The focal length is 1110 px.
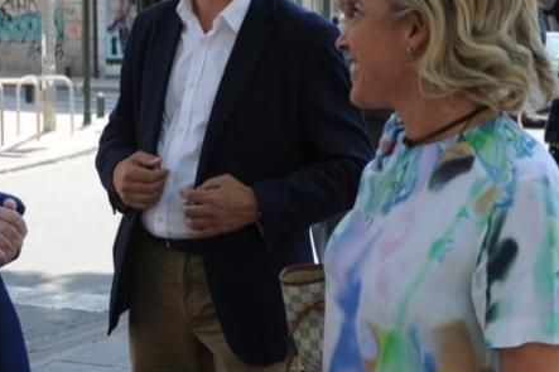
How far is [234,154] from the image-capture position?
2985 millimetres

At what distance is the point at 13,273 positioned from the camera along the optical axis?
8120 millimetres

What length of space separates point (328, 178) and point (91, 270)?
18.2ft

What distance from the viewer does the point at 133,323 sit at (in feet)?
10.4

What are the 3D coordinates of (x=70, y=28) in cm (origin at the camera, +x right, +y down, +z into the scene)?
(-604, -455, 3155)

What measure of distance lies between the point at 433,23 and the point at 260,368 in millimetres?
1438

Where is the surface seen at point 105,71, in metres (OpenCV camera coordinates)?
(-4.96, -3.27, 31.30)

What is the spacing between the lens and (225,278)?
116 inches

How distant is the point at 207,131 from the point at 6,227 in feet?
2.31

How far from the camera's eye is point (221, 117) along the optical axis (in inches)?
117

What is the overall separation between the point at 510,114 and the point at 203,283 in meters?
1.35

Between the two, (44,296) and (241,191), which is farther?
(44,296)

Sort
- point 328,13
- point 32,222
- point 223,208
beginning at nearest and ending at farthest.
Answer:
point 223,208, point 32,222, point 328,13

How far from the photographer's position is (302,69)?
302cm

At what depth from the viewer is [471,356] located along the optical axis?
1.76m

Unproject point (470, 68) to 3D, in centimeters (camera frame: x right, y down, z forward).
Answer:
(30, -19, 177)

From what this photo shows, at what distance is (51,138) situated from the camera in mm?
16981

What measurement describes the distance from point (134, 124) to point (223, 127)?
1.48 feet

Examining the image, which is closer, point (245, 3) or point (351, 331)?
point (351, 331)

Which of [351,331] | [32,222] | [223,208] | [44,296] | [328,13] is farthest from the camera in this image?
[328,13]

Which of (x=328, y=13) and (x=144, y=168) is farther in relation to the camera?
(x=328, y=13)

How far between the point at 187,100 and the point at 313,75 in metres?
0.36

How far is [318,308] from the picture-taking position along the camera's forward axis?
214 cm
